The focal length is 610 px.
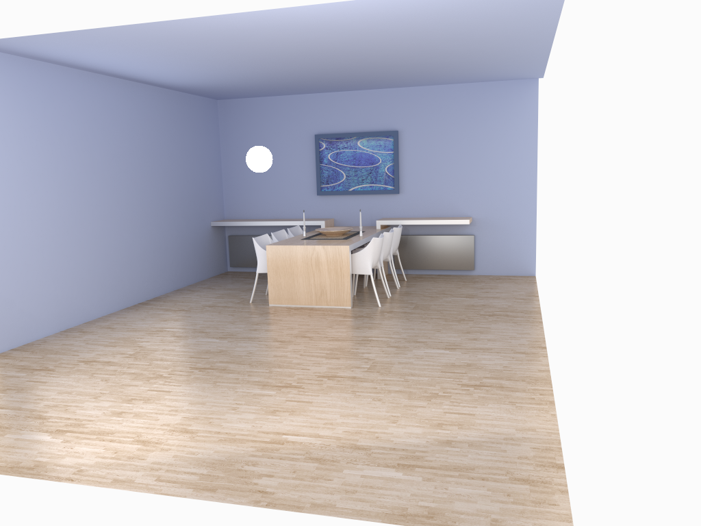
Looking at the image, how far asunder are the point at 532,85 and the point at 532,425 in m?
5.84

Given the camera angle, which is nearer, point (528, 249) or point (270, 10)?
point (270, 10)

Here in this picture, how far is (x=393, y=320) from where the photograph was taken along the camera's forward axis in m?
6.29

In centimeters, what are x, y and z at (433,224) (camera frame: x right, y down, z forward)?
(121, -55, 884)

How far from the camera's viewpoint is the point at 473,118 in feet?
27.8

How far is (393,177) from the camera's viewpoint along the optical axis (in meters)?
8.82

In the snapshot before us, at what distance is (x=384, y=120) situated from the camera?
28.9ft

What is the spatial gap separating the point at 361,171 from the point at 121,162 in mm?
3370

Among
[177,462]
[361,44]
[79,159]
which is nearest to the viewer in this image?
[177,462]

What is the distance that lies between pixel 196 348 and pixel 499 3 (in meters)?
3.77

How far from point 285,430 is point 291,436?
102 mm

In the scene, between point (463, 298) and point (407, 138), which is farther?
point (407, 138)

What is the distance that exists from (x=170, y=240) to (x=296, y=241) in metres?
1.97

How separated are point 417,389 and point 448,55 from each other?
12.1 feet

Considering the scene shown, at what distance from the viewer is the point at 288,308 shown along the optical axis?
6.98 metres

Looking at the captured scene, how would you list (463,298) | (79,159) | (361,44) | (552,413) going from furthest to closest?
(463,298) > (79,159) > (361,44) > (552,413)

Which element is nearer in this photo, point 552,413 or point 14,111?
point 552,413

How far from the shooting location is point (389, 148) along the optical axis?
28.8 ft

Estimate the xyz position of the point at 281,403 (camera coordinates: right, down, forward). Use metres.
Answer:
(-0.47, 0.95, 4.10)

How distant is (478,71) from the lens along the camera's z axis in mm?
7430

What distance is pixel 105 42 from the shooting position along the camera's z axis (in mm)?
5211

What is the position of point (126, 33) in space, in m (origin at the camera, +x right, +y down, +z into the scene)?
(-1.82, -1.86, 4.94)

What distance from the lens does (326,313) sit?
669cm
